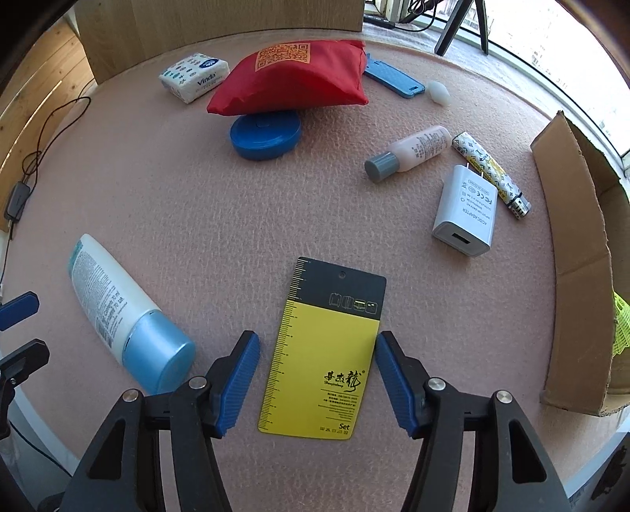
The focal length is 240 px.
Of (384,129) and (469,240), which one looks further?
(384,129)

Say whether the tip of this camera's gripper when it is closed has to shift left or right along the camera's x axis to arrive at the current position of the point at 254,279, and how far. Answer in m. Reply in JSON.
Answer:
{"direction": "left", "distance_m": 0.035}

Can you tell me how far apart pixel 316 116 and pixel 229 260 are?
12.6 centimetres

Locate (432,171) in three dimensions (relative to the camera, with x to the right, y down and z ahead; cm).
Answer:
(8.1, -7.2, 14.6)

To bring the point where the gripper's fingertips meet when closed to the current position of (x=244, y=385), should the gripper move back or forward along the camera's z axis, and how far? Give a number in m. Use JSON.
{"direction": "back", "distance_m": 0.039}

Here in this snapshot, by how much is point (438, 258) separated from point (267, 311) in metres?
0.102

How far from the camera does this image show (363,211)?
0.138 meters

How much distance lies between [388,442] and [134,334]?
0.484ft

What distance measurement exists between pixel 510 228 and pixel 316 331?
0.520 ft

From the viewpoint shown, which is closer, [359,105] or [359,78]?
[359,78]

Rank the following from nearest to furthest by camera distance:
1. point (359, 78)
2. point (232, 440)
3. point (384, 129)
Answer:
1. point (232, 440)
2. point (359, 78)
3. point (384, 129)

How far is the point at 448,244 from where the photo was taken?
13.3 centimetres

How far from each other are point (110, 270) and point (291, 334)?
0.388 feet

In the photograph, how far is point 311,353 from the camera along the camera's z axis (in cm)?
11.8

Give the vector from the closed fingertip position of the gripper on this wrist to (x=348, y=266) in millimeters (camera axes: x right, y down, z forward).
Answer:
(17, -40, 2)

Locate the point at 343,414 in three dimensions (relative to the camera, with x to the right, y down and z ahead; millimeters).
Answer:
(15, 73, 111)

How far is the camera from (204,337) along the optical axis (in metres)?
0.123

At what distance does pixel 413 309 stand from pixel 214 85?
0.258 m

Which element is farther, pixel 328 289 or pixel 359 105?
pixel 359 105

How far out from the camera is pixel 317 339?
0.394ft

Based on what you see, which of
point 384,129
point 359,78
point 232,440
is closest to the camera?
point 232,440

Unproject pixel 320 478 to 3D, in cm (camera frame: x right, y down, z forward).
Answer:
(0.2, 11.7, 10.3)

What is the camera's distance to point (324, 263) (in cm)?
12.9

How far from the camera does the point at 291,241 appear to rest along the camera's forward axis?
0.135 metres

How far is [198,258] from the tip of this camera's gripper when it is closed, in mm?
85

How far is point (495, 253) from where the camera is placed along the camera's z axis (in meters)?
0.132

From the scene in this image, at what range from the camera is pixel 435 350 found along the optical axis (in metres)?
0.119
